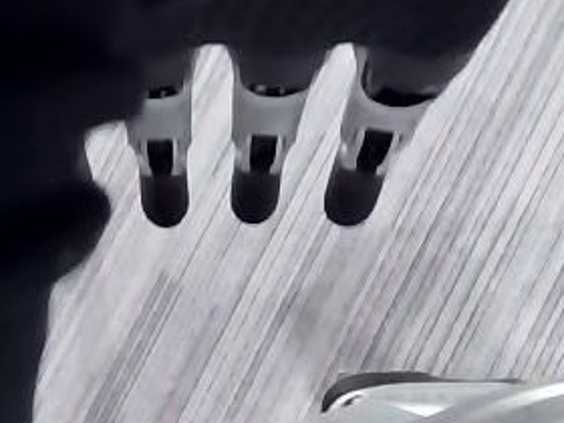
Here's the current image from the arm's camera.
What is the distance between the camera and point [184, 280] in inches? 25.0
Depth reading at point [464, 218] in inches? 24.5
Straight-line distance, point [464, 218] to point [532, 266] in inches? 2.9
What depth does the camera see point [160, 125] at in inches? 5.7
